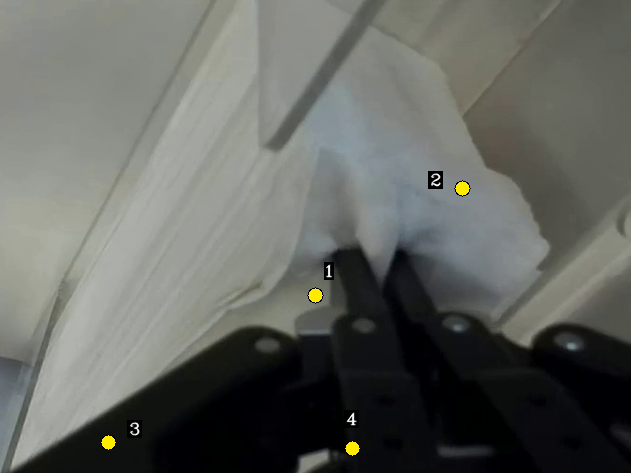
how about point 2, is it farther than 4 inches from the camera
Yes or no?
yes
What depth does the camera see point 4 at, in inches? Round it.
Along the camera's viewing axis, point 4 is 4 inches out.
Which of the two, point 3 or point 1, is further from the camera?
Between point 3 and point 1, the more distant from the lens is point 1.
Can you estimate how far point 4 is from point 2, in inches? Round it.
Taking depth into account, point 2 and point 4 are 4 inches apart.
